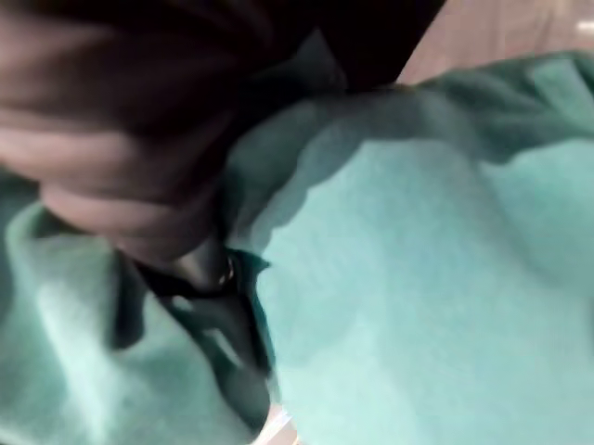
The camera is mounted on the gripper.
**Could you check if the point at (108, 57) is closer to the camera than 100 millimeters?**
Yes

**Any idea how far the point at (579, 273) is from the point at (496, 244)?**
22 millimeters

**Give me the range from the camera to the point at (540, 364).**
68 millimeters

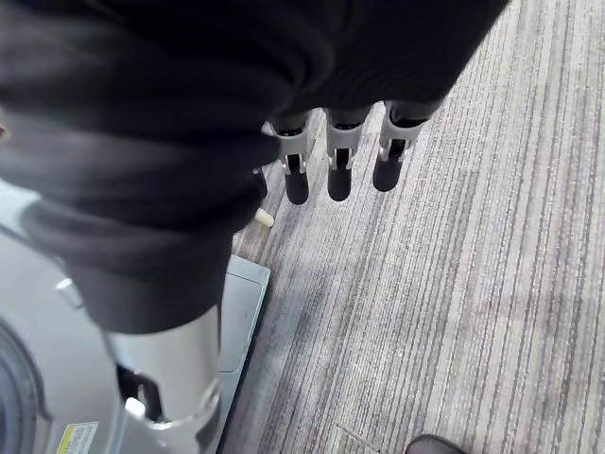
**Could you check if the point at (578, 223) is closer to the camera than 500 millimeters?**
Yes

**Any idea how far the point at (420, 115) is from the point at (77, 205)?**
116 millimeters

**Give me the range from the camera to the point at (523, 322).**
340 millimeters

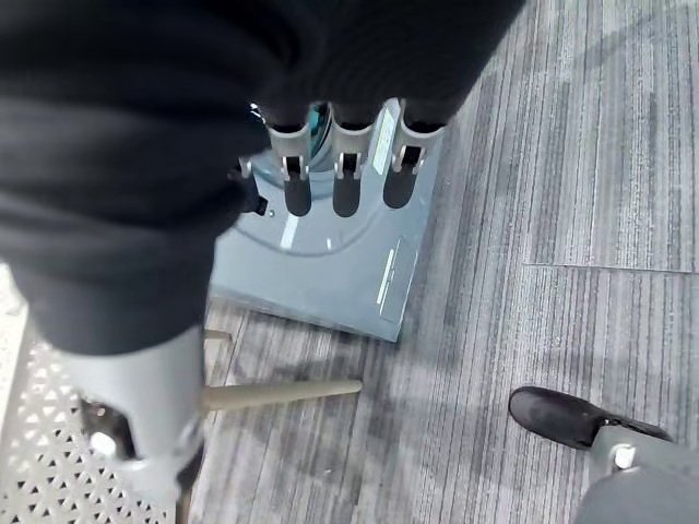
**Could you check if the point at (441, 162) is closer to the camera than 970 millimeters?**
Yes

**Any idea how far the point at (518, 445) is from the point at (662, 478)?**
296 millimeters

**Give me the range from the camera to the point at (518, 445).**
541 millimeters

